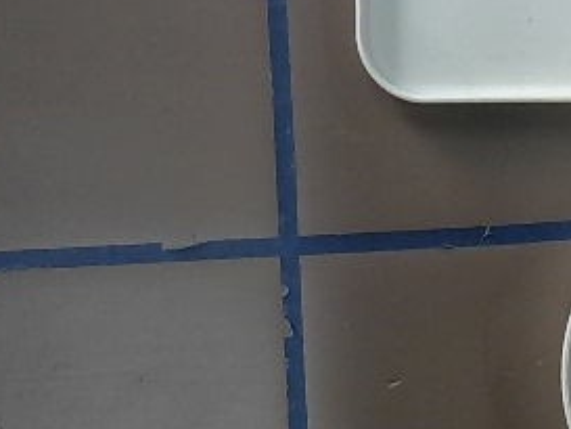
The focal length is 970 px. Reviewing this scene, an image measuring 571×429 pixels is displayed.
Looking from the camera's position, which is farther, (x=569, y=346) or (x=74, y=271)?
(x=74, y=271)

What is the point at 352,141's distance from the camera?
1.612ft

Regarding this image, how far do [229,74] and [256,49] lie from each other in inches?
0.73

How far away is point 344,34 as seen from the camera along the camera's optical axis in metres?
0.491

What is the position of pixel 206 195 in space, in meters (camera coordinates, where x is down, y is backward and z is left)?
(-0.009, -0.496, 0.040)

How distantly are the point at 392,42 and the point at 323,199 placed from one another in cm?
8.6

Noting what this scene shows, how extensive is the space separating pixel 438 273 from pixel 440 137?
0.227ft

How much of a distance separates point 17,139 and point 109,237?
0.220 feet

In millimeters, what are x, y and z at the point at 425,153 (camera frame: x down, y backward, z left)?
(-31, -490, -71)

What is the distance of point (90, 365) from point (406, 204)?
18.1 centimetres

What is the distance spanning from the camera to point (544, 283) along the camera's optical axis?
1.602 feet

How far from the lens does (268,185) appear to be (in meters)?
0.494

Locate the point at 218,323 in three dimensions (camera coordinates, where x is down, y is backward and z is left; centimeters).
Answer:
(5.6, -49.7, 3.4)

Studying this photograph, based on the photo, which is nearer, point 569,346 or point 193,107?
point 569,346

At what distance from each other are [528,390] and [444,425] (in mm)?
47

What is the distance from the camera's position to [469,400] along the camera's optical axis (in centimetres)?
49.2

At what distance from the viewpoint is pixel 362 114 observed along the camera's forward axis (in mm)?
491

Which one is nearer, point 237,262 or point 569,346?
point 569,346

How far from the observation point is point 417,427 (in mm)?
493

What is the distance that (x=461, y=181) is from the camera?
489 millimetres

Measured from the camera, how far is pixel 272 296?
0.495m
